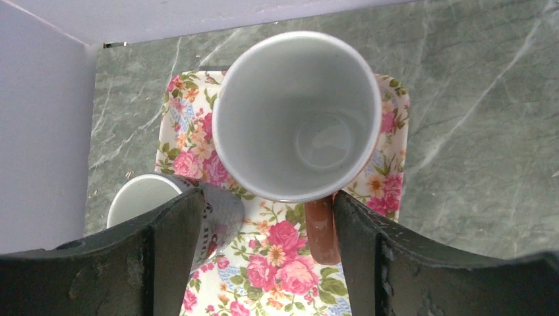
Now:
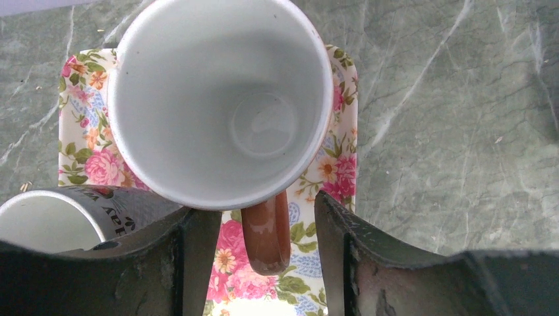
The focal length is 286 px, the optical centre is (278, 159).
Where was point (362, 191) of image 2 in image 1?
[407, 208]
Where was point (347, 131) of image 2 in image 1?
[396, 152]
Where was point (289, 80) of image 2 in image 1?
[346, 105]
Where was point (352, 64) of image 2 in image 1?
[406, 93]
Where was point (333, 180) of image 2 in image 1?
[380, 196]
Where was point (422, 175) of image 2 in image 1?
[468, 200]
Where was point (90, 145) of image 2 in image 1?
[179, 146]
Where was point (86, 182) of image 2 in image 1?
[173, 175]
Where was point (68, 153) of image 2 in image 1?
[164, 151]
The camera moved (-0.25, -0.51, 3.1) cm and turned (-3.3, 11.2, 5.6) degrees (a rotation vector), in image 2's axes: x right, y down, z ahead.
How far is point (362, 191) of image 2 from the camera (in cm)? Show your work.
In image 1: (407, 208)
Lens distortion: small
Without the rotation = (407, 208) rotated by (3.3, -11.2, -5.6) degrees = (347, 179)
Parallax in x = 347 - 362 = -15 px
Pixels from centre = 347 - 278 = 69 px
Depth = (focal length * move right - pixels from centre * move ahead) / parallax = (286 * (-0.25) - 69 * 3.1) / (-15) = (-71.5 - 213.9) / (-15) = -285.4 / (-15) = 19.0 cm
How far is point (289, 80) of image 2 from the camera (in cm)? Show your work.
In image 1: (346, 105)
Lens distortion: small
Without the rotation = (346, 105) rotated by (3.3, -11.2, -5.6) degrees = (283, 86)
Parallax in x = 283 - 289 = -6 px, too small to triangulate
Estimated depth ≈ 15.3 cm
